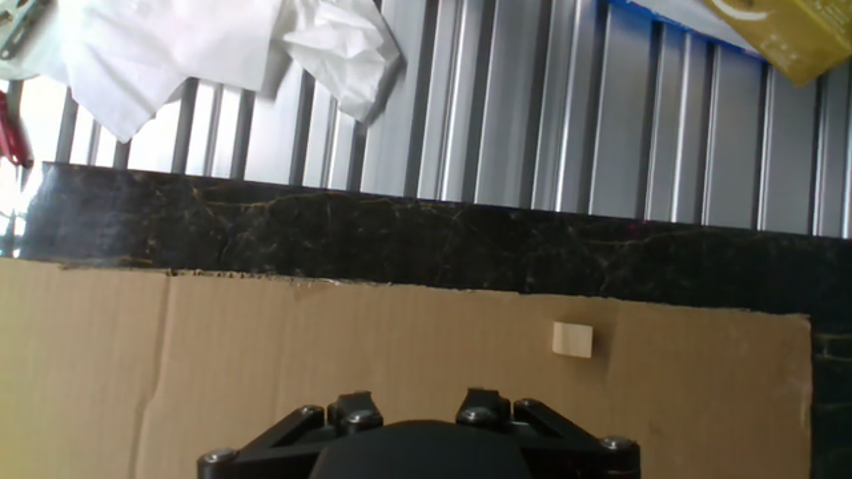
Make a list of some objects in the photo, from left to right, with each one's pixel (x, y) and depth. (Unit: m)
- red tool handle: [12, 141], 0.403 m
- brown cardboard sheet: [104, 373], 0.391 m
- white crumpled tissue: [121, 60], 0.409 m
- small wooden block: [569, 339], 0.381 m

